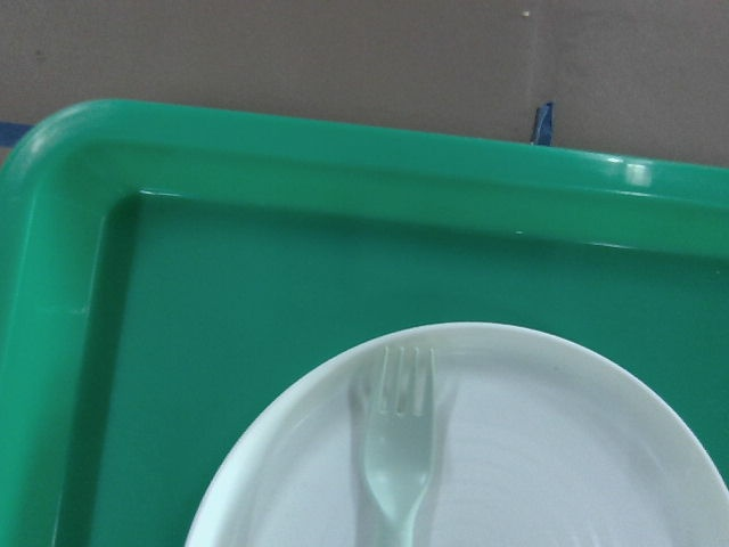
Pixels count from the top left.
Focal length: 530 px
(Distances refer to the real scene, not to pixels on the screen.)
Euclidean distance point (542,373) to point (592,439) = 30 mm
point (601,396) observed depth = 184 mm
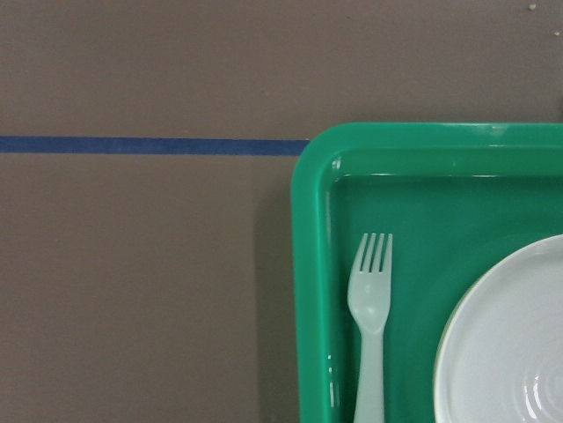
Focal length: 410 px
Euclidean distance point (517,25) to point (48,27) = 289 mm
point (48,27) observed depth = 242 mm
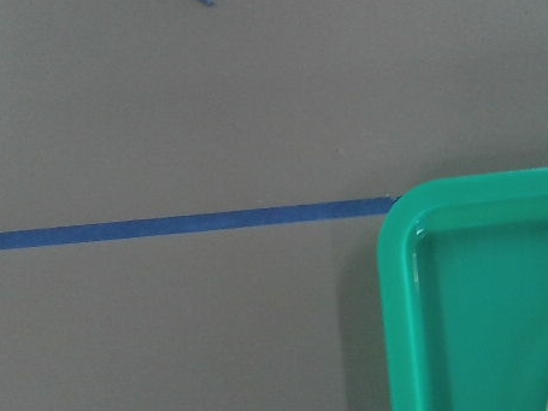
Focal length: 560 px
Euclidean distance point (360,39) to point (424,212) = 115 mm
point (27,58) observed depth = 339 mm
